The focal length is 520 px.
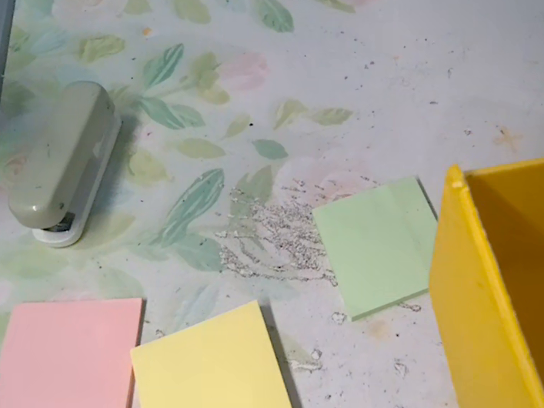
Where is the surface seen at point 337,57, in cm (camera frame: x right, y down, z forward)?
(5.7, -11.3, 42.9)

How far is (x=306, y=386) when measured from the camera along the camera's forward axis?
306 millimetres

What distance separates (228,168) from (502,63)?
23.8 cm

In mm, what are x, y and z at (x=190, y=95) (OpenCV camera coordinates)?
(-60, -78, 425)

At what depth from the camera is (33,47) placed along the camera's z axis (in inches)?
18.50

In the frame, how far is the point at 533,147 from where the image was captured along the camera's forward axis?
1.204 ft

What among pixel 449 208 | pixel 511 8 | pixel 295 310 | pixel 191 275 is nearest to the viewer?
pixel 449 208

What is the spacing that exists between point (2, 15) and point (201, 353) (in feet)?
1.137

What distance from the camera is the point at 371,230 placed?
34.6cm

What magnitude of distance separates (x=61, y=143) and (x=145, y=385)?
0.511ft

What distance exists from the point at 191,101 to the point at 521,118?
258 millimetres

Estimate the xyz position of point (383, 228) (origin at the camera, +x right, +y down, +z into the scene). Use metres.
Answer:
(0.078, 0.016, 0.346)

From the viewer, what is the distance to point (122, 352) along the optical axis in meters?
0.330

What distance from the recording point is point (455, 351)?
13.7 centimetres

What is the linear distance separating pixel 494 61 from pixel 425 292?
206 millimetres

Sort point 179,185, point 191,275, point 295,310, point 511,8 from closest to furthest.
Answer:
point 295,310, point 191,275, point 179,185, point 511,8

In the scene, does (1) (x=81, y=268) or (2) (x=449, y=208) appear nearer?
(2) (x=449, y=208)

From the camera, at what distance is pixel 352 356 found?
311mm

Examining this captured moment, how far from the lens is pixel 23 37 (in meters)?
0.478

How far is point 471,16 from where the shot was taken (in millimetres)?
438

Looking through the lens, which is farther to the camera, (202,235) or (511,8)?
(511,8)

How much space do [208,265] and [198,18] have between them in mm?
222

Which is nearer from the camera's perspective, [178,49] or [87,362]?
[87,362]
